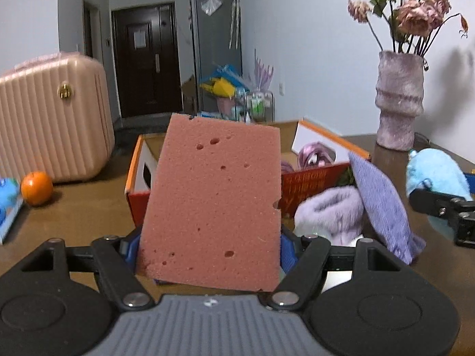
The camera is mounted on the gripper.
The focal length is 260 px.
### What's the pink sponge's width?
7 cm

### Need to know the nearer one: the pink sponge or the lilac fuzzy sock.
The pink sponge

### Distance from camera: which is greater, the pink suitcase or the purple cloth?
The pink suitcase

